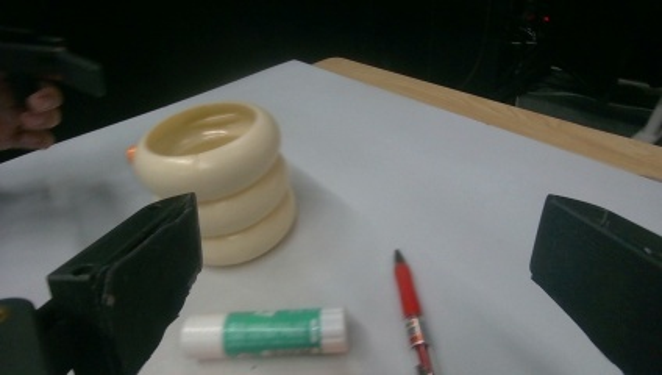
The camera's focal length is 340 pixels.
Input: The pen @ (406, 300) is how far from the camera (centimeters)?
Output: 21.4 cm
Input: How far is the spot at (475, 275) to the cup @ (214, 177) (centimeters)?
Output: 18.5 cm
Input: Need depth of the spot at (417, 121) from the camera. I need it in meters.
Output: 0.408 m
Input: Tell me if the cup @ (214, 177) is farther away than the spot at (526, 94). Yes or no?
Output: no
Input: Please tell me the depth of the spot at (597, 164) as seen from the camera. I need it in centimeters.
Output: 30.8 cm
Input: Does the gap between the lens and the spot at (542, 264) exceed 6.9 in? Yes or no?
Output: no
